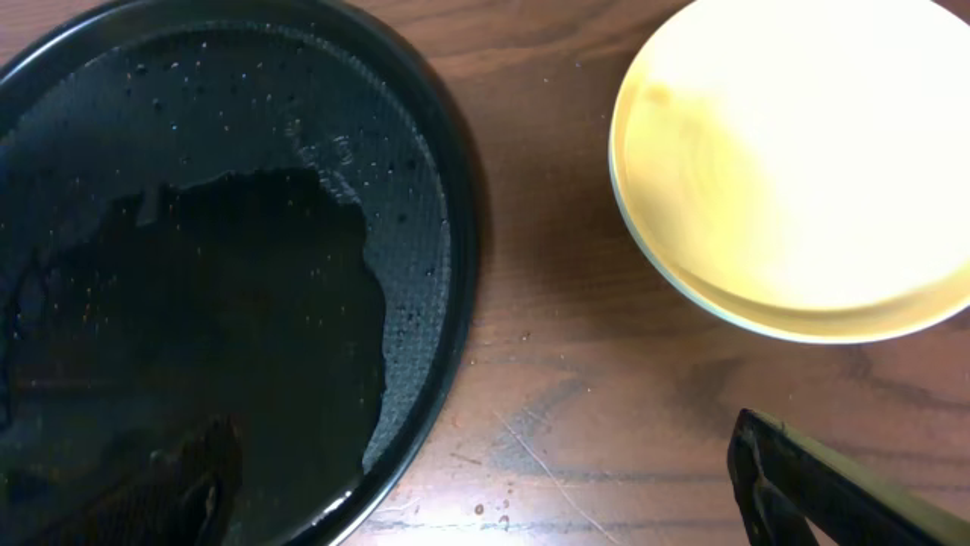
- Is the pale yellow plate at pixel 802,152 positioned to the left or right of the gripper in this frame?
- Right.
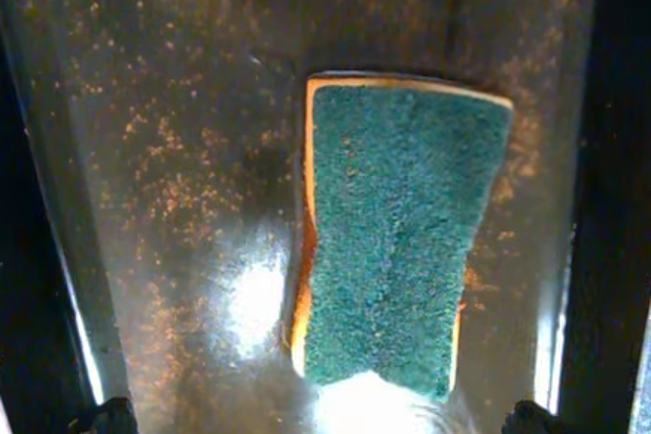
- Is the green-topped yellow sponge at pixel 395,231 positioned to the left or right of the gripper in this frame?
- Right.
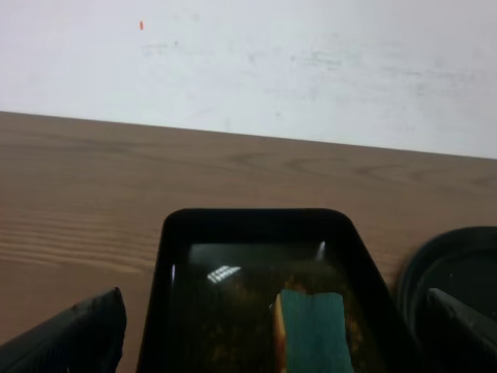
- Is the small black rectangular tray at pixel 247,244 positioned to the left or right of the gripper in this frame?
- Left.
